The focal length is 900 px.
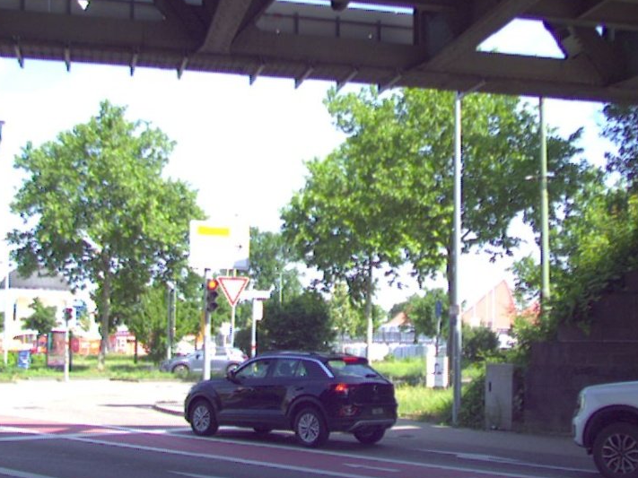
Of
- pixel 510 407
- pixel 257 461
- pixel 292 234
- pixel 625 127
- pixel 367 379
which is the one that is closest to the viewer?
pixel 257 461

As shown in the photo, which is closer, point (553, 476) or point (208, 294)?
point (553, 476)

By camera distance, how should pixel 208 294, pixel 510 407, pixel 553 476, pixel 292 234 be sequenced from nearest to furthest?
pixel 553 476 < pixel 510 407 < pixel 292 234 < pixel 208 294

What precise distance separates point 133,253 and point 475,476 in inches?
1364

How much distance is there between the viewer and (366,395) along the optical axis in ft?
47.7

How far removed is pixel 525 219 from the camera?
33.0 m

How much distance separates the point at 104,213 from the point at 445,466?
34763mm

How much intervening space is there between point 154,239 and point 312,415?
30.6 metres

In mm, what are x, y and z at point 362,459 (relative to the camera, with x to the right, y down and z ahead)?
(628, 3131, 12839)

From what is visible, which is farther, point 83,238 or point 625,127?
point 83,238

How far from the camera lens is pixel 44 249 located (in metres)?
47.7

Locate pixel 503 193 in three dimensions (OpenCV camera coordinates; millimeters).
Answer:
(6269, -1451, 30919)

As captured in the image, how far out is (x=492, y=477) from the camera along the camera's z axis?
11.1 m

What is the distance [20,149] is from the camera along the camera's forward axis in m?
46.8

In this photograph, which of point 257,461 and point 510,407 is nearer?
point 257,461

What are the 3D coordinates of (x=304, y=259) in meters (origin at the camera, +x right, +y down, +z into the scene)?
(-0.88, 1.18, 51.38)

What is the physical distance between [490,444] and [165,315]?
43554 millimetres

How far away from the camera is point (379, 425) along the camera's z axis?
14.6 m

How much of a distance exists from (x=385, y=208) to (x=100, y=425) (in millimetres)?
14498

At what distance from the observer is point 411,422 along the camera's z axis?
1831 cm

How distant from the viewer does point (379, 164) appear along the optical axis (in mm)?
29608

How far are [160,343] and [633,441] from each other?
45993 millimetres

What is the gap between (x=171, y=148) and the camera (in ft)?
157
